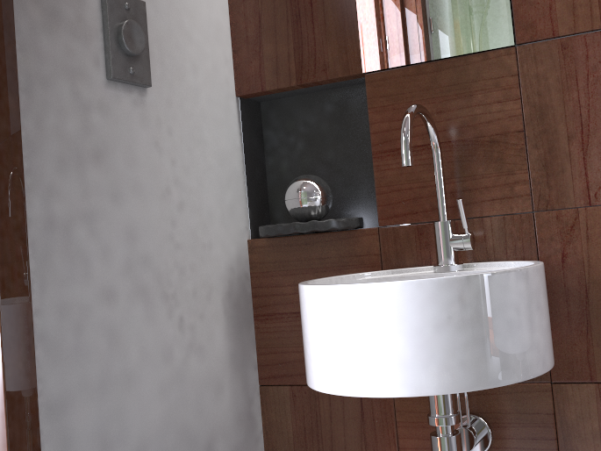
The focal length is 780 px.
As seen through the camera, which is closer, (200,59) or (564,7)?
(564,7)

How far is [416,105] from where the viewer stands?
1.36m

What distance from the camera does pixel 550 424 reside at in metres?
1.42

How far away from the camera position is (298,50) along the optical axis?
5.44ft

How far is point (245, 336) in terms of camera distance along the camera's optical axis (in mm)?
1690

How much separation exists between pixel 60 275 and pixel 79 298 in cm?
5

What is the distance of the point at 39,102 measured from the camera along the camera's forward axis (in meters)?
1.23

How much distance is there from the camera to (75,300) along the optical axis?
1.27 metres

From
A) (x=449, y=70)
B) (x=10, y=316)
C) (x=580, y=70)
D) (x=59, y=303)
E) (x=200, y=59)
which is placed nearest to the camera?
(x=10, y=316)

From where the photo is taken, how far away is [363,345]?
1150mm

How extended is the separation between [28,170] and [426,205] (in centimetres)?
74

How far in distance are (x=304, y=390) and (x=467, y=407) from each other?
0.37 m

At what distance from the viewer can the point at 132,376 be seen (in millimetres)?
1371

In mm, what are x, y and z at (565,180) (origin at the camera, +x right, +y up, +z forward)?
(488, 83, 1400)

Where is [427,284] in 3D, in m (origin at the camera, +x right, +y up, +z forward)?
(0.18, -0.09, 1.12)

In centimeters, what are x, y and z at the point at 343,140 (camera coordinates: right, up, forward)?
(10, 19, 174)

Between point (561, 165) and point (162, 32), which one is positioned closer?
point (561, 165)

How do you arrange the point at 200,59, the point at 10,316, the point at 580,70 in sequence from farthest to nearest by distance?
the point at 200,59
the point at 580,70
the point at 10,316

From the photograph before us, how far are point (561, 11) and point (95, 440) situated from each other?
3.60 ft

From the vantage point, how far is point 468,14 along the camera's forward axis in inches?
58.0

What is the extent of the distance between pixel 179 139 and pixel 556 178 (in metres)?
0.73

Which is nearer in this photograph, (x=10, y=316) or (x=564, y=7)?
(x=10, y=316)

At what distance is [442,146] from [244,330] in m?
0.58
